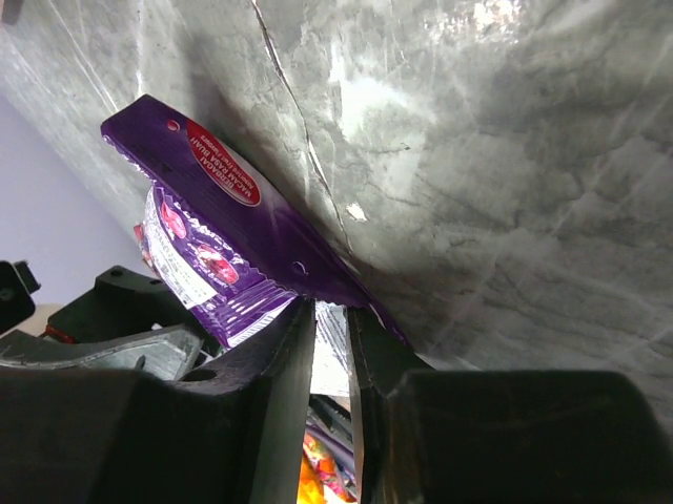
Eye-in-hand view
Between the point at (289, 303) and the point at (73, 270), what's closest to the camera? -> The point at (289, 303)
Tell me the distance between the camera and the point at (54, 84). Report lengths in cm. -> 24.5 centimeters
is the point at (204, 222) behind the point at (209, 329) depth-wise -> Nope
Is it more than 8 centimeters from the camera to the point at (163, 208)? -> Yep
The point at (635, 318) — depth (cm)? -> 7.1 centimeters
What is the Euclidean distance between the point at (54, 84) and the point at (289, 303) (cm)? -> 22.8 centimeters
